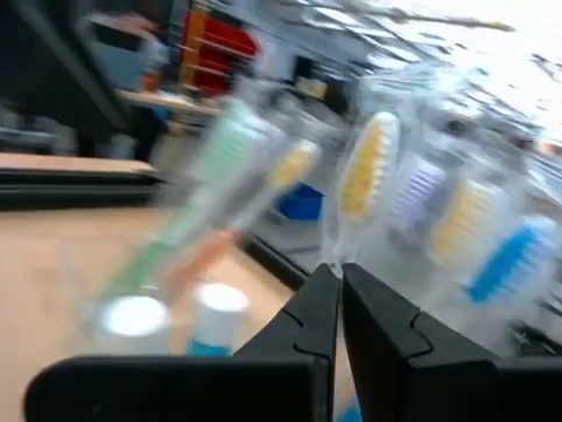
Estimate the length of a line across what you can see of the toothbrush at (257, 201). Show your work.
Real size ~ 11.6 cm
Edge pixels: (170, 288), (315, 145)
Apparent size = sqrt((315 - 170)**2 + (288 - 145)**2) = 204 px
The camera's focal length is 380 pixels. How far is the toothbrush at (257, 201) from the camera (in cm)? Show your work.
Depth = focal length * real size / apparent size = 380 * 11.6 / 204 = 21.6 cm
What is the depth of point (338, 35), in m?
5.159
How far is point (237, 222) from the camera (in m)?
0.214
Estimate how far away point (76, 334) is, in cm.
24.9
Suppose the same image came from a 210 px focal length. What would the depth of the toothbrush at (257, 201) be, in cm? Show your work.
Depth = focal length * real size / apparent size = 210 * 11.6 / 204 = 11.9 cm
